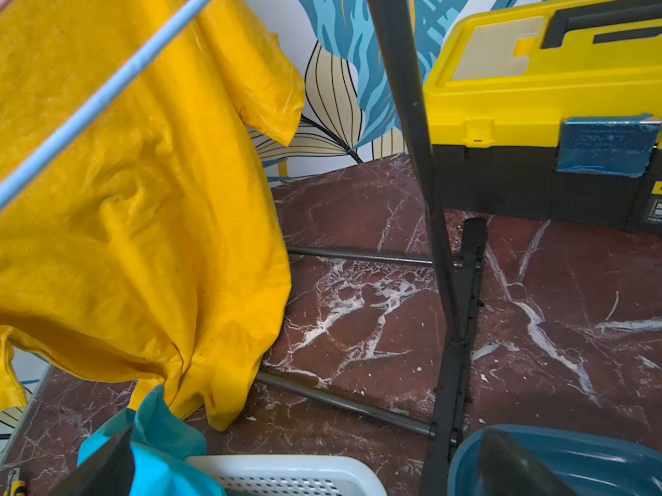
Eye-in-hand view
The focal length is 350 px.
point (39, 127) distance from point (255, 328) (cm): 32.6
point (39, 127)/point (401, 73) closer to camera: point (401, 73)
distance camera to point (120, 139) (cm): 31.7
